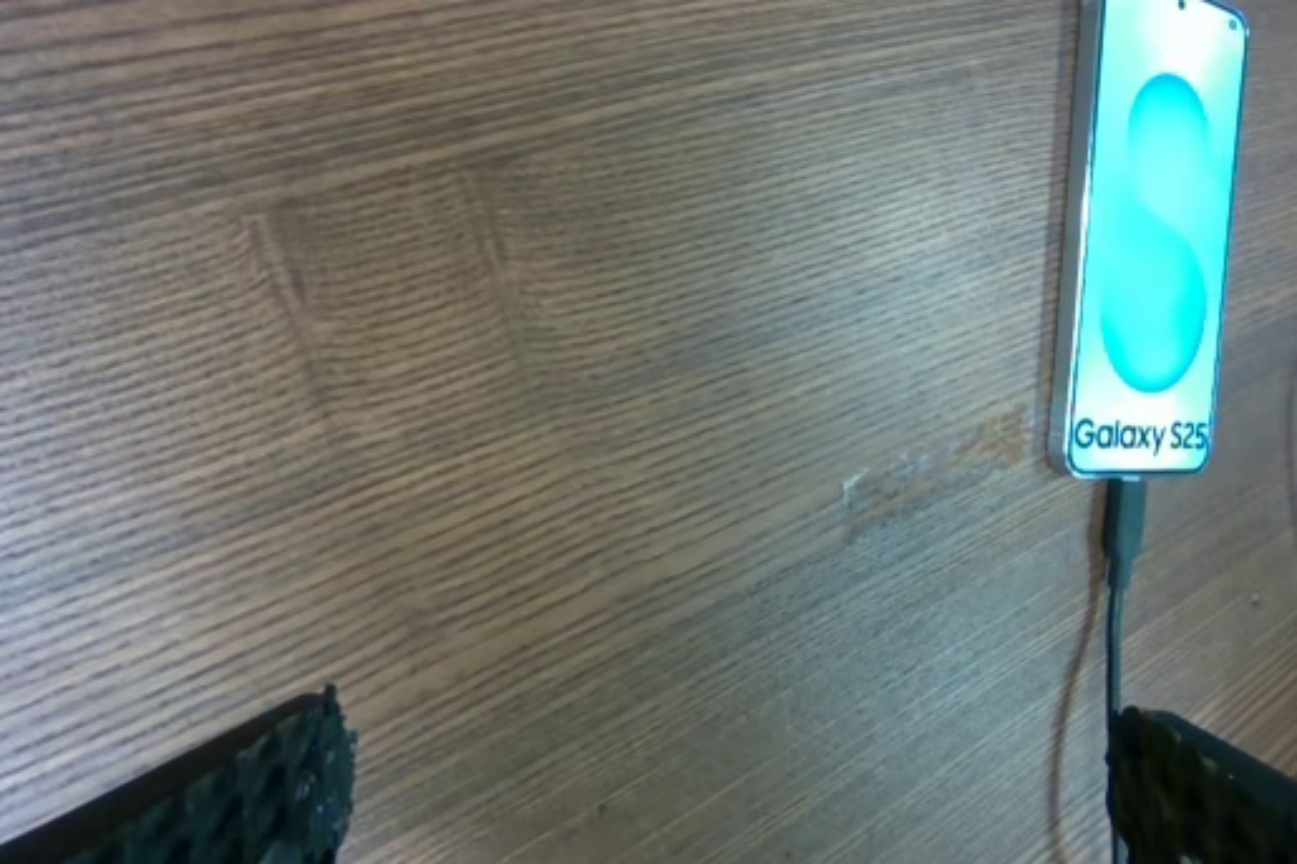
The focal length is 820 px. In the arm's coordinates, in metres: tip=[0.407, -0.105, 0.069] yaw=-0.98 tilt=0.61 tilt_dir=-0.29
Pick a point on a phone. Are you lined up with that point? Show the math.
Phone: at (1162, 54)
Spot straight below the gripper: (550, 592)
Gap right in the image ≈ 0.176 m
Gap up in the image ≈ 0.138 m
Image right, in the arm's axes = (cos(yaw), sin(yaw)) = (cos(-0.98), sin(-0.98)) = (0.557, -0.830)
Image up, in the arm's axes = (-sin(yaw), cos(yaw)) = (0.830, 0.557)
Move = gap right × image right + gap up × image up = 0.176 × (0.557, -0.830) + 0.138 × (0.830, 0.557) = (0.213, -0.069) m
Target = tip + move = (0.407, -0.105) + (0.213, -0.069) = (0.620, -0.174) m
Length of the move = √(0.213² + (-0.069)²) = 0.224 m
Lined up (within 0.02 m)? 0.224 ≥ 0.02, so no
